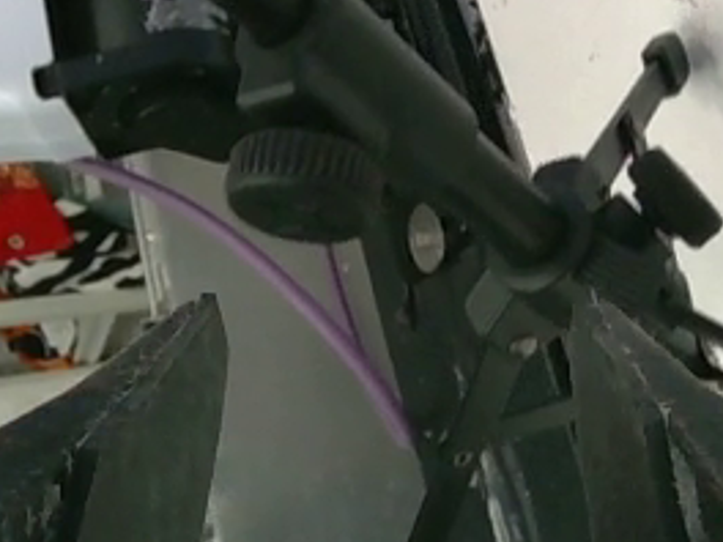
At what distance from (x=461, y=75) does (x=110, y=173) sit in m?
0.149

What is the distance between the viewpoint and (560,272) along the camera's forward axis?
19.4cm

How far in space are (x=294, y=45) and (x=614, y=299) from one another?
84 millimetres

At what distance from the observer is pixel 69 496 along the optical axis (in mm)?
89

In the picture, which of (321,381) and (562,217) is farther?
(321,381)

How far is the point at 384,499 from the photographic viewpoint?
551 mm

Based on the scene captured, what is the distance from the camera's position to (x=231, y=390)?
0.773 m

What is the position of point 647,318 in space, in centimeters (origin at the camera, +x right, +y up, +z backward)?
(5.4, -0.9, -20.1)

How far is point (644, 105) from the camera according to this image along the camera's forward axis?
0.274m

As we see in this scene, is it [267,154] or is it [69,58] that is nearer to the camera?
[267,154]

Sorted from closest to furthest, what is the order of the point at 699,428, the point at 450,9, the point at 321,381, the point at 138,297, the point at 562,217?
the point at 699,428 < the point at 562,217 < the point at 450,9 < the point at 321,381 < the point at 138,297

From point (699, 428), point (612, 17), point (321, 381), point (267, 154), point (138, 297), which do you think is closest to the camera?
point (699, 428)

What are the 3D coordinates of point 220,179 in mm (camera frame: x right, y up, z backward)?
(-91, 60, -707)

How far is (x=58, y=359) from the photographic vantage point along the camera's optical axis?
226.6 centimetres

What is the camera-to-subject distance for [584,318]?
135 mm

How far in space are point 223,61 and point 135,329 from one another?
1894mm

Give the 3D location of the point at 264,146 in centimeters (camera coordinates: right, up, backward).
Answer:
(-1.3, 1.7, -14.7)

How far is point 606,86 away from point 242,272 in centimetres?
40.7

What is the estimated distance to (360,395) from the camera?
562mm

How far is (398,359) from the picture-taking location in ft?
1.684

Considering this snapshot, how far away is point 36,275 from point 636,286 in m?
1.909

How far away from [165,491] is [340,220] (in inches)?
1.95

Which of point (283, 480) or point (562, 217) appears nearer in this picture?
point (562, 217)
